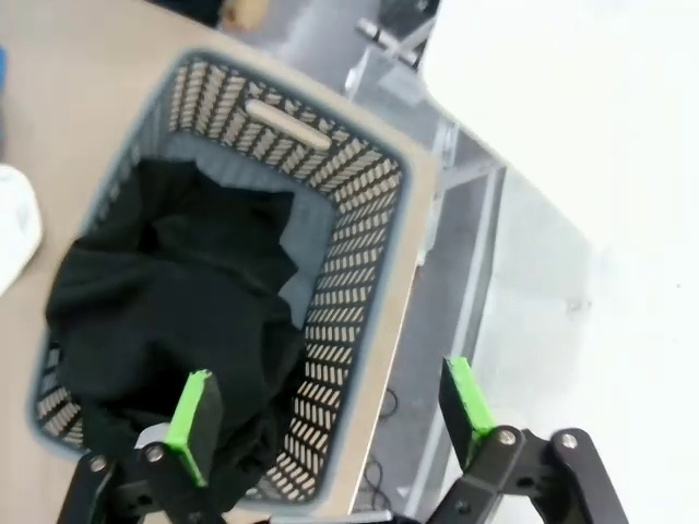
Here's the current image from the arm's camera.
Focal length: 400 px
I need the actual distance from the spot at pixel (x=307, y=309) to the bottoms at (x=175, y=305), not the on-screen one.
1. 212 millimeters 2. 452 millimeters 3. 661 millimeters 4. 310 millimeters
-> 1
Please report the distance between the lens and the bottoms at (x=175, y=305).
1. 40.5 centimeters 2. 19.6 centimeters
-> 2
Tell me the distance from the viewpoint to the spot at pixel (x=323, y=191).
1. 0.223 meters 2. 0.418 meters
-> 2
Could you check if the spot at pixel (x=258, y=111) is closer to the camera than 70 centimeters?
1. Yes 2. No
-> 1
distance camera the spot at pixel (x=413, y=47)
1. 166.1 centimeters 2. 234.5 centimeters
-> 1
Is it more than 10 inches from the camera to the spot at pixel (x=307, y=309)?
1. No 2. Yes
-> 2
